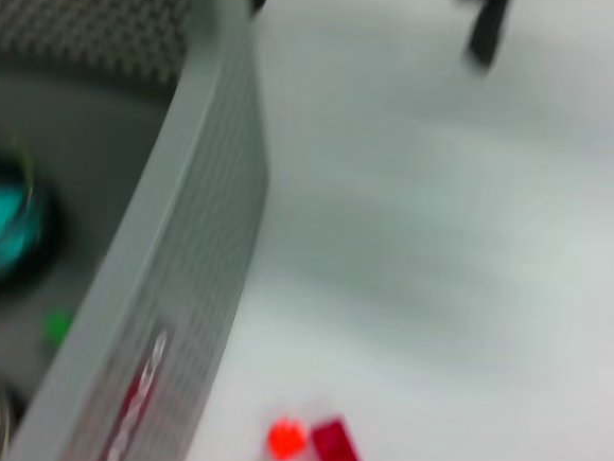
Depth comparison of the spot at (438, 130) and the spot at (300, 387): the farther is the spot at (438, 130).
The estimated depth of the spot at (564, 183) from the camera is 326 mm.
The camera is separated from the spot at (386, 371) by 286 mm.
The spot at (522, 193) sits 324 mm from the camera.
The spot at (524, 344) appears at a camera distance of 290 mm.
From where the picture was taken, the spot at (603, 213) is about 318 mm away.
